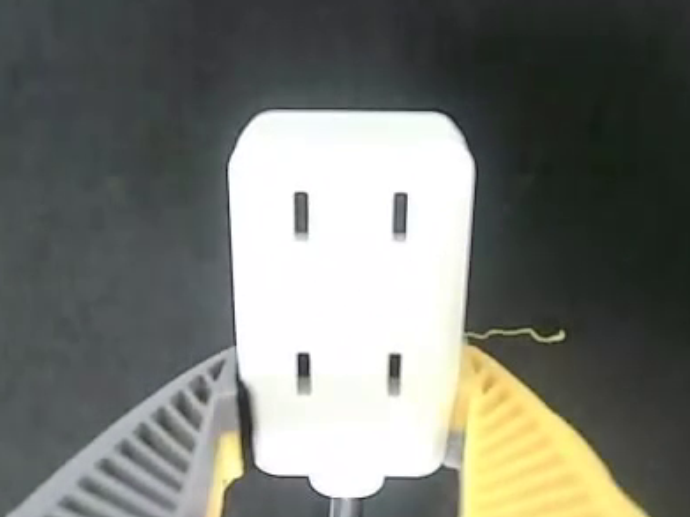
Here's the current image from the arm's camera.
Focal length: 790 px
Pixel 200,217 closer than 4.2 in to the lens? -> Nope
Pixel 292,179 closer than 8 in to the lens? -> Yep
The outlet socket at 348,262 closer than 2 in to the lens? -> Nope
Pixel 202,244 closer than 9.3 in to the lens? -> Yep
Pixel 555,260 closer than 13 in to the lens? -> Yep
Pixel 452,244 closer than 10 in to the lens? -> Yep
